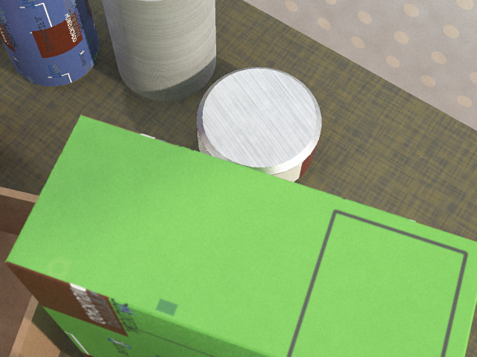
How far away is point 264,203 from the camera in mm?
265

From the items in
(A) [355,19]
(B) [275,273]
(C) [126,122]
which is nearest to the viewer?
(B) [275,273]

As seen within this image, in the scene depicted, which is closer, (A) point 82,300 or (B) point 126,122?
(A) point 82,300

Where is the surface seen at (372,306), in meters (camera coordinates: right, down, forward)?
(0.046, 0.044, 0.249)

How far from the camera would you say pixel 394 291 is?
25.2cm

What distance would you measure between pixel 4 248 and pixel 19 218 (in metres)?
0.041

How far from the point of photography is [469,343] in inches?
18.10

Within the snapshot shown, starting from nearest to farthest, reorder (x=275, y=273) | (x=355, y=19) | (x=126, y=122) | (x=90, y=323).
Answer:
(x=275, y=273)
(x=90, y=323)
(x=126, y=122)
(x=355, y=19)

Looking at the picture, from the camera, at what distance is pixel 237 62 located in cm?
54.8

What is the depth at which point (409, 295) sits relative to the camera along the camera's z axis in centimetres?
25.1

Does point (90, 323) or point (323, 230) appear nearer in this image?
point (323, 230)

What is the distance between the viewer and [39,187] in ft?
1.644

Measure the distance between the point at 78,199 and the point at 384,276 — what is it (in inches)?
4.47

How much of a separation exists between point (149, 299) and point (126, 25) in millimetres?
254

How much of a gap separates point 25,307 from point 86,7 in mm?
205

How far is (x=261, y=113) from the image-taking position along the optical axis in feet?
1.603

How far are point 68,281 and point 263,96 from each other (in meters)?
0.271

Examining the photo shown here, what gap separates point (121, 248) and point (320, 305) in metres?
0.073

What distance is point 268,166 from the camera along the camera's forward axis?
0.472 meters

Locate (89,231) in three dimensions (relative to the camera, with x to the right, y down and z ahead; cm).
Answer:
(-5.3, 1.9, 26.0)

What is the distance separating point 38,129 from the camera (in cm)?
52.1

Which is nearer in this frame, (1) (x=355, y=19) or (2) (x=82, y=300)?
(2) (x=82, y=300)

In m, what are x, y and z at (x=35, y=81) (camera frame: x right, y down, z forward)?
(-0.148, -0.071, 0.527)
